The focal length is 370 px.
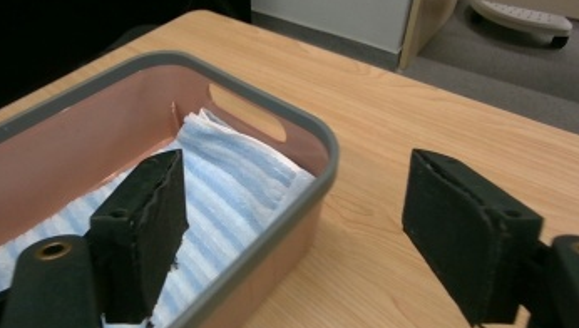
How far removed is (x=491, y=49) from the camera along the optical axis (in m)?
1.514

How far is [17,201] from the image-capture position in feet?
0.832

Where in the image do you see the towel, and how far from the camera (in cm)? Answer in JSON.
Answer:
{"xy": [230, 193], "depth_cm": 26.2}

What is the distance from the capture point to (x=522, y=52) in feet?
4.904

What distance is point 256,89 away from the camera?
24.9cm

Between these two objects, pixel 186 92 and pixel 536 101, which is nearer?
pixel 186 92

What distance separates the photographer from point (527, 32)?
160.2 cm

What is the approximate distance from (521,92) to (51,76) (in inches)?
67.72

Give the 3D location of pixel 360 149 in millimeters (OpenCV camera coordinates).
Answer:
(63, -13, 332)

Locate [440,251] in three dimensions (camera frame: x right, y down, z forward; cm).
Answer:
(3.4, 2.0, 8.6)

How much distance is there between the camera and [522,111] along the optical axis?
1.254 m

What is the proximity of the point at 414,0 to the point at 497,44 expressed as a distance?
1.737ft

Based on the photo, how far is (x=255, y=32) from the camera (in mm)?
487

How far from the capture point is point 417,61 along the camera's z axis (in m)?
1.472

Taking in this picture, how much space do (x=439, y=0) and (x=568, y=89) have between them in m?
0.554

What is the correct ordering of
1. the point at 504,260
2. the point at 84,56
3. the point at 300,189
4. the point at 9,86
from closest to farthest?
1. the point at 504,260
2. the point at 300,189
3. the point at 9,86
4. the point at 84,56

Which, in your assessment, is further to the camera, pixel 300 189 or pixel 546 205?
pixel 546 205

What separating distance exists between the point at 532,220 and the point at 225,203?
0.211 metres
